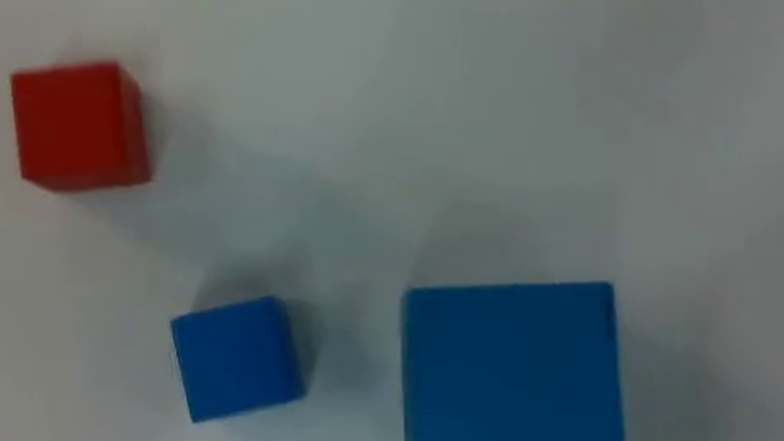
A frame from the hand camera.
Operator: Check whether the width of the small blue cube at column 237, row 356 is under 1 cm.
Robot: nope
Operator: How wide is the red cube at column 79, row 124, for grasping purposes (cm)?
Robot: It's about 3.7 cm across.
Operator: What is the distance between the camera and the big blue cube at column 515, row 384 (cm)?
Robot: 23.8 cm from the camera.
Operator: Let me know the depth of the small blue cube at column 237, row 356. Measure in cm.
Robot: Around 26.1 cm.
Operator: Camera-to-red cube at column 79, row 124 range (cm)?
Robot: Close to 26.9 cm.
